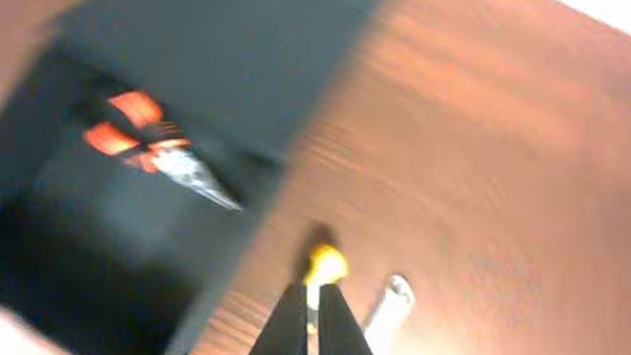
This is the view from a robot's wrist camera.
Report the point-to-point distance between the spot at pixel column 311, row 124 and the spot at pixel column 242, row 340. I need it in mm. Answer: 198 mm.
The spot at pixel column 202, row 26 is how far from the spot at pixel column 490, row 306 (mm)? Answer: 343 mm.
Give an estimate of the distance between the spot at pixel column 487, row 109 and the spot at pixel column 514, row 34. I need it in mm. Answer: 79 mm.
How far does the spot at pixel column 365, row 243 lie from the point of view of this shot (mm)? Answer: 341 mm.
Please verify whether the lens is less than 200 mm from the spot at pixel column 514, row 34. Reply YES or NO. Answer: NO.
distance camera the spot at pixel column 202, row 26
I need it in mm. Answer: 311 mm.
